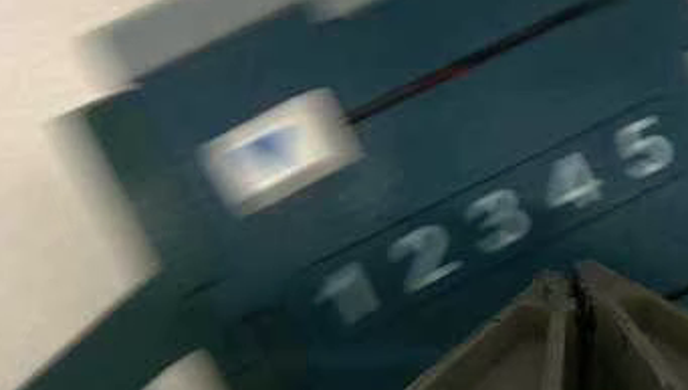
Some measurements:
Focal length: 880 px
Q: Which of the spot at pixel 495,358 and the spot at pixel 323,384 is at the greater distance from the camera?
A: The spot at pixel 323,384 is more distant.
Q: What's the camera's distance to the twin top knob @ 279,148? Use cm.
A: That's 14.5cm.
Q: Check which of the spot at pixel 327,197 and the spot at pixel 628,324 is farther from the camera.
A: The spot at pixel 327,197 is farther.
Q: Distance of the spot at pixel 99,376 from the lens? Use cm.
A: 16.4cm from the camera.
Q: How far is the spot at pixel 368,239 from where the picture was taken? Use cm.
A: Somewhere near 15.8cm.
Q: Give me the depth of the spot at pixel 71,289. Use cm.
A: That's 25.4cm.
